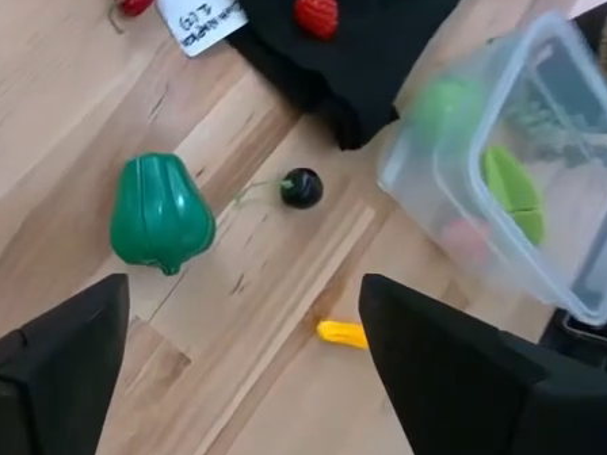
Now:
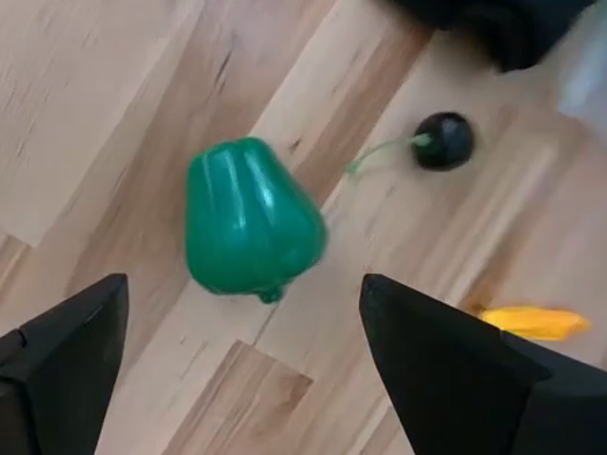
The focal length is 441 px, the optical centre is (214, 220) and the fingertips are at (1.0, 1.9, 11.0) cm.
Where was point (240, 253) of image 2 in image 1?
[155, 230]
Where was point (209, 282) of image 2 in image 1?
[125, 250]
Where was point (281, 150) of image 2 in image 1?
[190, 172]
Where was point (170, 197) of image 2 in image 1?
[102, 190]
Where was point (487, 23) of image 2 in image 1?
[334, 116]
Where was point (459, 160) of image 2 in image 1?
[311, 202]
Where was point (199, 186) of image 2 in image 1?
[131, 178]
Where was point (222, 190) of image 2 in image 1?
[149, 182]
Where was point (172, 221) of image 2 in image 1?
[100, 209]
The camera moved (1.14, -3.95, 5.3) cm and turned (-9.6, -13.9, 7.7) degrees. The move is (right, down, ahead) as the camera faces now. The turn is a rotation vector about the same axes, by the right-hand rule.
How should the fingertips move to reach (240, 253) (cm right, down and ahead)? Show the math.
Same point in image 1: (155, 230)
Lens distortion: small
Corrected for the turn = (155, 230) rotated by (9.6, 13.9, -7.7) degrees = (259, 156)
Disparity in y = 156 − 253 = -97 px
Pixels from centre = 156 − 220 = -64 px
Depth = (focal length × move down − pixels from centre × move ahead) ÷ disparity = (441 × (-3.95) − (-64) × 5.3) ÷ (-97) = (-1741.95 − (-339.2)) ÷ (-97) = -1402.75 ÷ (-97) = 14.5 cm
Right of the camera = (x − centre x) × depth ÷ focal length = (240 − 214) × 14.5 ÷ 441 = 0.9 cm
Down from the camera = (y − centre y) × depth ÷ focal length = (253 − 220) × 14.5 ÷ 441 = 1.1 cm
From the fingertips = (right, down, depth) − fingertips = (0.9, 1.1, 14.5) − (1.0, 1.9, 11.0) = (-0.1, -0.8, 3.5) cm
If I closed now, would that point be between the fingertips? no
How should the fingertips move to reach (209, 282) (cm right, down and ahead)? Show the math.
Same point in image 1: (125, 250)
Lens distortion: small
Corrected for the turn = (125, 250) rotated by (9.6, 13.9, -7.7) degrees = (233, 180)
Disparity in y = 180 − 282 = -102 px
Pixels from centre = 180 − 220 = -40 px
Depth = (focal length × move down − pixels from centre × move ahead) ÷ disparity = (441 × (-3.95) − (-40) × 5.3) ÷ (-102) = (-1741.95 − (-212)) ÷ (-102) = -1529.95 ÷ (-102) = 15.0 cm
Right of the camera = (x − centre x) × depth ÷ focal length = (209 − 214) × 15.0 ÷ 441 = -0.2 cm
Down from the camera = (y − centre y) × depth ÷ focal length = (282 − 220) × 15.0 ÷ 441 = 2.1 cm
From the fingertips = (right, down, depth) − fingertips = (-0.2, 2.1, 15.0) − (1.0, 1.9, 11.0) = (-1.2, 0.2, 4.0) cm
If I closed now, would that point be between the fingertips? no
